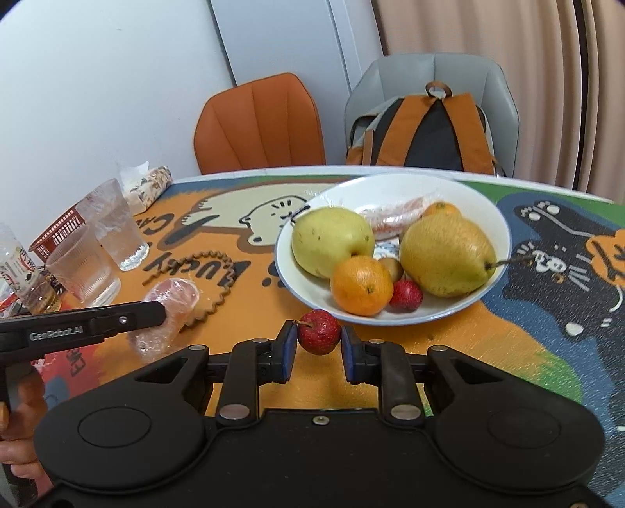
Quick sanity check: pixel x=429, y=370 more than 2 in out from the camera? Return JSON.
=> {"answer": true}
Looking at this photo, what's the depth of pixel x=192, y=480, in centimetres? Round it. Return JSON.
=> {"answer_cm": 4}
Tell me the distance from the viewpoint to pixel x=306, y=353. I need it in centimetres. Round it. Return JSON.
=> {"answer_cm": 21}
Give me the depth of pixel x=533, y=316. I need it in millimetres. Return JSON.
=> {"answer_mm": 183}
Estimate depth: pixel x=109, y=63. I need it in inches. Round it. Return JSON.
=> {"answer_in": 22}
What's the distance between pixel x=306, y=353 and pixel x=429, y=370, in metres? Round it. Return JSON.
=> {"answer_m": 0.14}
